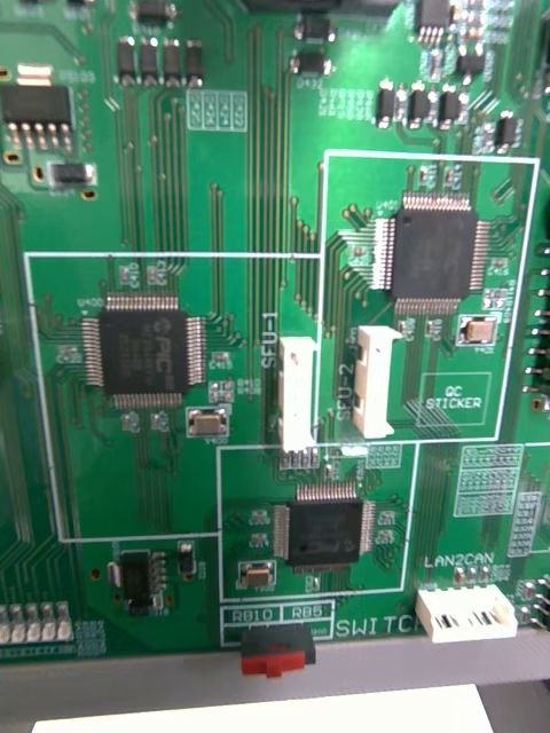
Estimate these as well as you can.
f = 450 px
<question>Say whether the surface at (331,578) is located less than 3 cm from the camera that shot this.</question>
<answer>No</answer>
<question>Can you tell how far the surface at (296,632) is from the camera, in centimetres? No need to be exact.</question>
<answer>Its depth is about 6 cm.</answer>
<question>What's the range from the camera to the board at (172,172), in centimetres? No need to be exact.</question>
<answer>It's roughly 5 cm from the lens.</answer>
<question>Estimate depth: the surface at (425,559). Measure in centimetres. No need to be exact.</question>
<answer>About 7 cm.</answer>
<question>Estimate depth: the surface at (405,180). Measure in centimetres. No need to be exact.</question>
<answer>5 cm or so.</answer>
